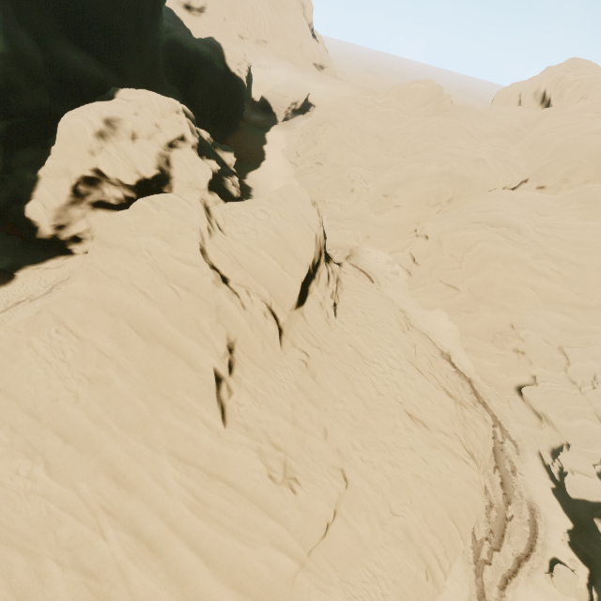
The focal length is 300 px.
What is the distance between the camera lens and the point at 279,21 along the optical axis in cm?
7469

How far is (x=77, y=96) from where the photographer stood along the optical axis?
2972cm

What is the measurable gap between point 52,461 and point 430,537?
13918 mm

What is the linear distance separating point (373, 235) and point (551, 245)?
17349 mm

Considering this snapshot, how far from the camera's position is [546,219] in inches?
1070

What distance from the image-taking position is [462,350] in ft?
90.1

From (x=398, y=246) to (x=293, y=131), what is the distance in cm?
3168

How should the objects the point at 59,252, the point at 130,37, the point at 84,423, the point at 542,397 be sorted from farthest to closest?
the point at 130,37
the point at 59,252
the point at 542,397
the point at 84,423

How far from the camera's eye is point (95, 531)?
9727 mm

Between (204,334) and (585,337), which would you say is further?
(585,337)

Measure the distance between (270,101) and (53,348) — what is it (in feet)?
214

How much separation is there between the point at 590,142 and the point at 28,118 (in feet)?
170

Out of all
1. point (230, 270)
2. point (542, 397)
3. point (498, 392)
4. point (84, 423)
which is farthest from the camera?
point (498, 392)

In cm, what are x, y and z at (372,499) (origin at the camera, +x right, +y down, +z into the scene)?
(270, 745, 1127)

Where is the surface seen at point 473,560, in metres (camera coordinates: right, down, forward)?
(10.57, 15.84, 18.33)

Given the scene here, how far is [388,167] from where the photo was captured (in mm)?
38750

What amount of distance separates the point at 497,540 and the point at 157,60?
59341mm

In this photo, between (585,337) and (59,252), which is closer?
(585,337)

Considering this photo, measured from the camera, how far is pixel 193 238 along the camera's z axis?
45.1ft

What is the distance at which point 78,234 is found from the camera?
85.9ft

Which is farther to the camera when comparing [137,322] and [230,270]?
[230,270]

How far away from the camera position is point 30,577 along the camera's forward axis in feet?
29.7

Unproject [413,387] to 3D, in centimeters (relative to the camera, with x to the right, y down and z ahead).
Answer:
(614, 472, 1631)
